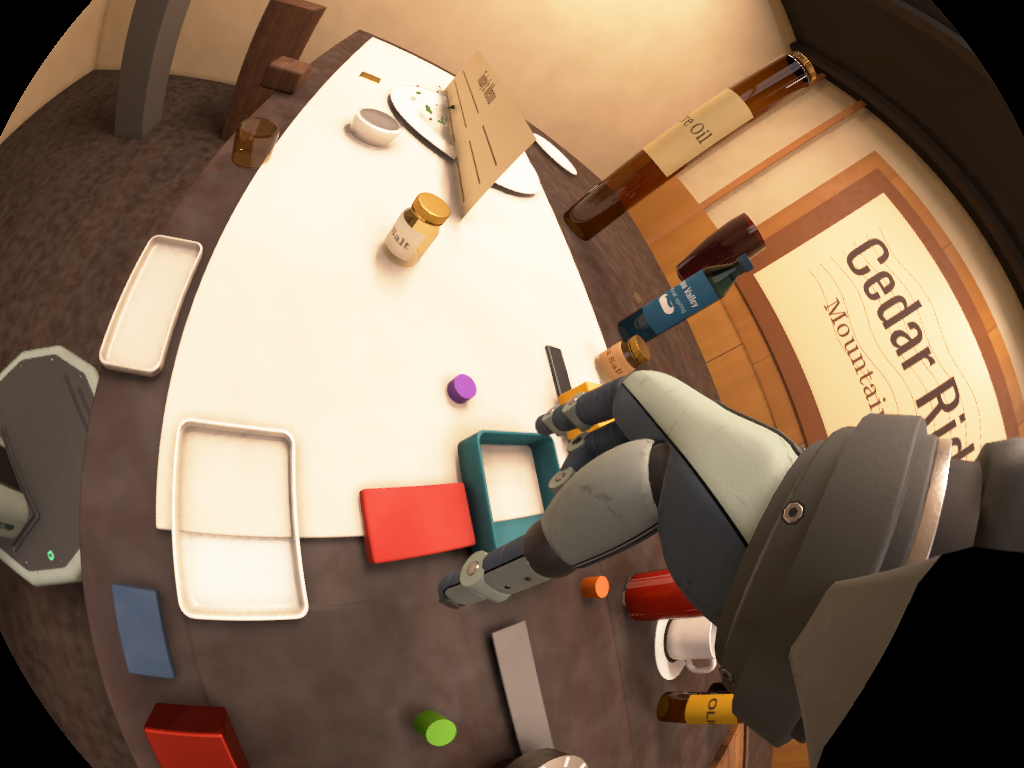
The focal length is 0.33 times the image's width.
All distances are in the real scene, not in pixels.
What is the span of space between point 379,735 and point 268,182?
1.741ft

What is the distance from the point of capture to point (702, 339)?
1978 millimetres

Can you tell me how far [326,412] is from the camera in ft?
0.782

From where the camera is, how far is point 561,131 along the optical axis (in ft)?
6.752

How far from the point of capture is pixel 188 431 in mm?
157

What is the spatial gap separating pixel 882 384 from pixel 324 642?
7.477 feet

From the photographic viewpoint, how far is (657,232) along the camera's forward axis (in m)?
2.292

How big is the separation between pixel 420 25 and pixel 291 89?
1806mm

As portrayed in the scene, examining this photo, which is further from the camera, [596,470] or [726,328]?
[726,328]

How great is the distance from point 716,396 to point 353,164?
1.339 m

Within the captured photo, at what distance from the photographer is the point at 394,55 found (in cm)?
69.0

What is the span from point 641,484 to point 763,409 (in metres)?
2.122

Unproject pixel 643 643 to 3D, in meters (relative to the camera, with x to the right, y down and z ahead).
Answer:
(0.185, 0.365, 0.360)

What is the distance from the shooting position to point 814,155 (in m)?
1.344

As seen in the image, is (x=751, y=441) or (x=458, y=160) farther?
(x=458, y=160)

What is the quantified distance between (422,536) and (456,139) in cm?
69.7

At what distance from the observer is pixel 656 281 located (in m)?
1.244

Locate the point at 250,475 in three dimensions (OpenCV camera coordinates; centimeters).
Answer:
(-17.7, 6.2, 17.9)

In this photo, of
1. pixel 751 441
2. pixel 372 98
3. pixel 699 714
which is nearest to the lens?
pixel 751 441

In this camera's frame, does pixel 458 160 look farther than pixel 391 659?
Yes

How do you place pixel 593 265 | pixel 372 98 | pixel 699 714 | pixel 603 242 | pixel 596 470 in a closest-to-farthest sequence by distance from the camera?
pixel 596 470 → pixel 699 714 → pixel 372 98 → pixel 593 265 → pixel 603 242

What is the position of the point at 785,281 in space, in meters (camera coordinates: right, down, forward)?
(1.643, -0.616, 1.536)

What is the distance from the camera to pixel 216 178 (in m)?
0.228
